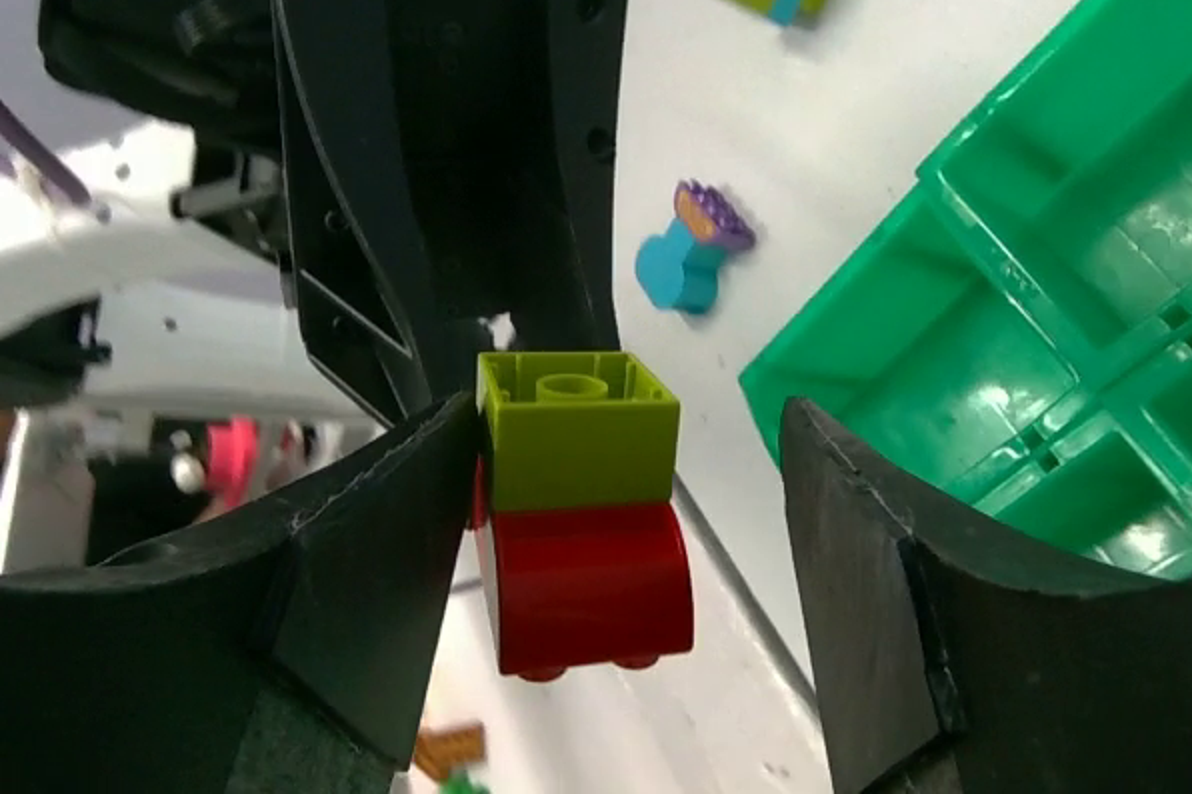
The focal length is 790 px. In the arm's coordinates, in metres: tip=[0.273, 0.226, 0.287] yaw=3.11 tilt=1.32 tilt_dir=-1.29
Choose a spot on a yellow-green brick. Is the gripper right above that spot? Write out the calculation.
Yellow-green brick: pixel (577, 429)
Where the gripper would land: (627, 408)
Offset right in the picture ≈ 0.009 m (measured parallel to the ground, though from here the point appears left of the landing spot)
Offset up in the picture ≈ -0.007 m
Picture right, in the arm's axes = (cos(yaw), sin(yaw)) = (cos(3.11), sin(3.11)) = (-1.000, 0.032)
Picture up, in the arm's axes = (-sin(yaw), cos(yaw)) = (-0.032, -1.000)
Move = offset right × picture right + offset up × picture up = 0.009 × (-1.000, 0.032) + (-0.007) × (-0.032, -1.000) = (-0.009, 0.007) m
Goal = tip + move = (0.273, 0.226) + (-0.009, 0.007) = (0.264, 0.233) m
Distance to move = √((-0.009)² + 0.007²) = 0.011 m
Lined up (within 0.02 m)? 0.011 < 0.02, so yes
